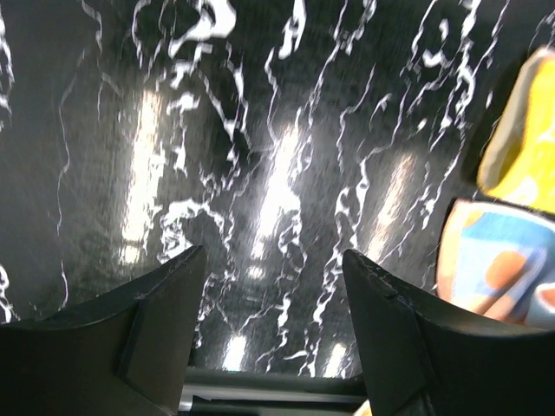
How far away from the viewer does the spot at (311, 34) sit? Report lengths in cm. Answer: About 23.1 centimeters.
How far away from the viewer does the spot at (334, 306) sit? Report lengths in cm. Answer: About 31.3 centimeters.
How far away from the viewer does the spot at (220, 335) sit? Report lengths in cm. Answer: About 30.3 centimeters.
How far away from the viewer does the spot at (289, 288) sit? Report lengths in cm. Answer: About 29.8 centimeters.
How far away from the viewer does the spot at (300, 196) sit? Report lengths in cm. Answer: About 27.0 centimeters.
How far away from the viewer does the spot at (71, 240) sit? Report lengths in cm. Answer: About 25.2 centimeters.
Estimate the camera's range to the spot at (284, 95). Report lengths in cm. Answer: About 24.2 centimeters.
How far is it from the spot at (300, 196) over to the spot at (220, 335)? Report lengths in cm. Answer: About 14.6 centimeters.
